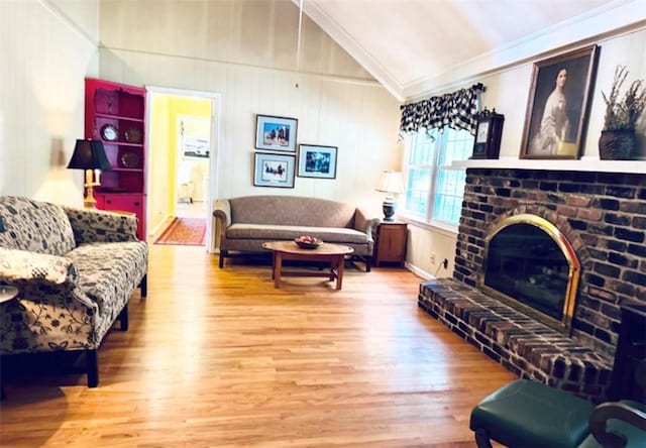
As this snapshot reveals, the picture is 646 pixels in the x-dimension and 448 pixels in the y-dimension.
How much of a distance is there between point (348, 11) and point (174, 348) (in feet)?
13.4

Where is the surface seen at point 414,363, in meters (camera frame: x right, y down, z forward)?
(0.61, 0.93, 2.78)

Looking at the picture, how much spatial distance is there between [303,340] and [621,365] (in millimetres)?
1905

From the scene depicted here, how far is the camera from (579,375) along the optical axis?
2.37 meters

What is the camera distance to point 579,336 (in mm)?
2734

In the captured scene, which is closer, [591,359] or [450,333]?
[591,359]

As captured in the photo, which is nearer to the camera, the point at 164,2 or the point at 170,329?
the point at 170,329

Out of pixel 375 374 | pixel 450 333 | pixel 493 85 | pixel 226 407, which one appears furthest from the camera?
pixel 493 85

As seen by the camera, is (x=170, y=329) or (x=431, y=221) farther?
(x=431, y=221)

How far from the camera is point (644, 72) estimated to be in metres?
2.51

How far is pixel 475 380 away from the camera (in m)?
2.60

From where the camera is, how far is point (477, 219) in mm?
3838

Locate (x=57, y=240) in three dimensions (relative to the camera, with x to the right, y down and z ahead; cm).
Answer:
(-193, 12, 302)

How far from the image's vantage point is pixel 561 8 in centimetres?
292

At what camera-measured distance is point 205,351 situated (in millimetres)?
2723

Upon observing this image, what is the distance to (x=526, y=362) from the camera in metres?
2.60

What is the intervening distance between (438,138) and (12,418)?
15.0ft

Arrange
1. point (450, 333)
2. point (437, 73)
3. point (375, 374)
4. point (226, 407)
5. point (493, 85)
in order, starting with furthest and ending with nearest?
point (437, 73)
point (493, 85)
point (450, 333)
point (375, 374)
point (226, 407)

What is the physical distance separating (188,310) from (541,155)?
3084 millimetres

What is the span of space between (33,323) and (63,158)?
2.55 m

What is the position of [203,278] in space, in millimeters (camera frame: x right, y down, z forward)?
(-1243, 572, 4320)

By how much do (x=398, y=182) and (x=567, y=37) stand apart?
270 centimetres

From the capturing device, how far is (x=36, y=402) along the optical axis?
206 centimetres
